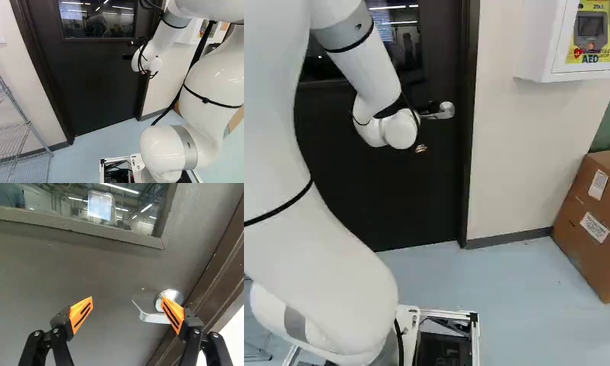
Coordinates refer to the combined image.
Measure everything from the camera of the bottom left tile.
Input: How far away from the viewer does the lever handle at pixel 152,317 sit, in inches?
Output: That's 8.3 in.
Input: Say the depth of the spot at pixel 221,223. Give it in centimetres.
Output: 20.0 cm, roughly.
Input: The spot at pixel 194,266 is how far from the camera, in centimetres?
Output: Approximately 24.3 cm.
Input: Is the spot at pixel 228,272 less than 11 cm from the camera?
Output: No.
